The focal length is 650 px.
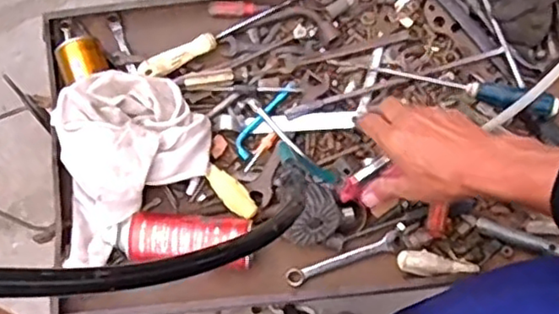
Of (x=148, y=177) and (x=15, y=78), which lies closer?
(x=148, y=177)

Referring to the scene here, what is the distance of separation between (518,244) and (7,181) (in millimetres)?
1160

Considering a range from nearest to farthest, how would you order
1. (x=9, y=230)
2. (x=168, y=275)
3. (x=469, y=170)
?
(x=168, y=275), (x=469, y=170), (x=9, y=230)

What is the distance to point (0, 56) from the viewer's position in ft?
5.043

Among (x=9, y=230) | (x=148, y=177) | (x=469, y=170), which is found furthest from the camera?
(x=9, y=230)

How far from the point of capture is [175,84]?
0.799 metres

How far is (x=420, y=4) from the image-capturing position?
2.693 ft

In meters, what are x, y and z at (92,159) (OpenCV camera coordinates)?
(-0.217, 0.002, 0.748)

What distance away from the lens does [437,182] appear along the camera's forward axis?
1.924 feet

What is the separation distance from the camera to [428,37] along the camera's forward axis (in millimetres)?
822

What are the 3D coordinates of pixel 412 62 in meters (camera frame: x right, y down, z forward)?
(0.164, -0.117, 0.812)

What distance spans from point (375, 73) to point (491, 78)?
0.140 m

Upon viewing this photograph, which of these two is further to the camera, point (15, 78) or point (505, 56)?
point (15, 78)

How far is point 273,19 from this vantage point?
83.0cm

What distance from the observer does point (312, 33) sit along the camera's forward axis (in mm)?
826

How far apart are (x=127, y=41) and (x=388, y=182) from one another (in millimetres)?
399

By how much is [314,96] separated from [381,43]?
108mm

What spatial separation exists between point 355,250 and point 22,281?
576 millimetres

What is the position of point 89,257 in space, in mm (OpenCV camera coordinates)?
(-220, 116, 751)

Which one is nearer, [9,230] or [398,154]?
[398,154]

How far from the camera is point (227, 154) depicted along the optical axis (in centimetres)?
80.5

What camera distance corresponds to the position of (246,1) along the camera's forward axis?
828 millimetres

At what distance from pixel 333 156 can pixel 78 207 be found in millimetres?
318
